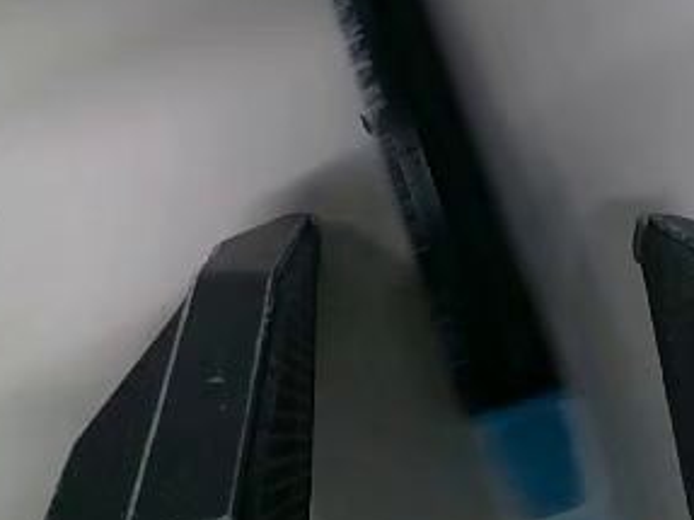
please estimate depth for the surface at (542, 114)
About 11.1 cm.
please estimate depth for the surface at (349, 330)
About 10.2 cm.
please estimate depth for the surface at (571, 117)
About 11.2 cm.
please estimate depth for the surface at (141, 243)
About 10.2 cm.
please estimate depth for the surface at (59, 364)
About 9.8 cm.
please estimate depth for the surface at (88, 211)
About 10.3 cm.
